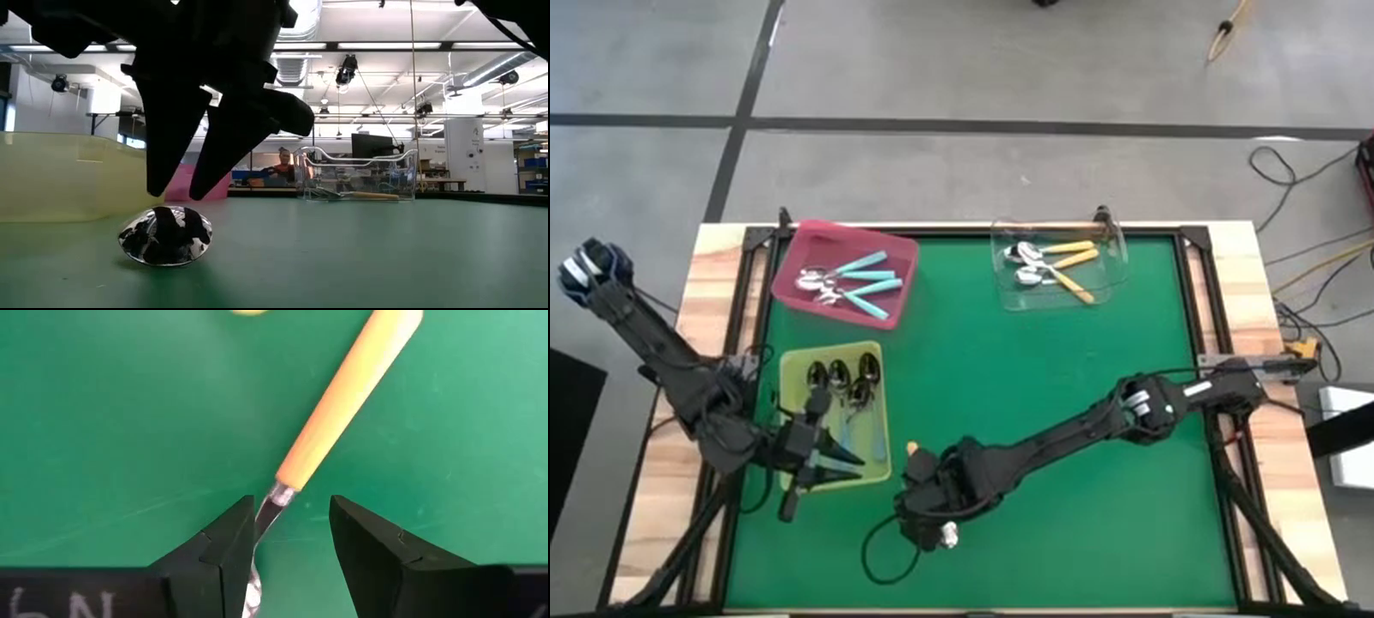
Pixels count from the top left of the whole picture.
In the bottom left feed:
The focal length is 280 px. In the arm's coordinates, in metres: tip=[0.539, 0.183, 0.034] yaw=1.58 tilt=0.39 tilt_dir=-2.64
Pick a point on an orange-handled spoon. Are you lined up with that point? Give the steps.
Orange-handled spoon: pixel (347, 402)
Going straight down, the gripper lands at: (302, 502)
Gap right in the image ≈ 0.018 m
Gap up in the image ≈ 0.043 m
Image right, in the arm's axes = (cos(yaw), sin(yaw)) = (cos(1.58), sin(1.58)) = (-0.009, 1.000)
Image up, in the arm's axes = (-sin(yaw), cos(yaw)) = (-1.000, -0.009)
Move = gap right * image right + gap up * image up = 0.018 * (-0.009, 1.000) + 0.043 * (-1.000, -0.009) = (-0.043, 0.018) m
Goal = tip + move = (0.539, 0.183) + (-0.043, 0.018) = (0.496, 0.201) m
Distance to move = sqrt((-0.043)^2 + 0.018^2) = 0.047 m
Lined up (within 0.02 m)? 0.047 >= 0.02, so no
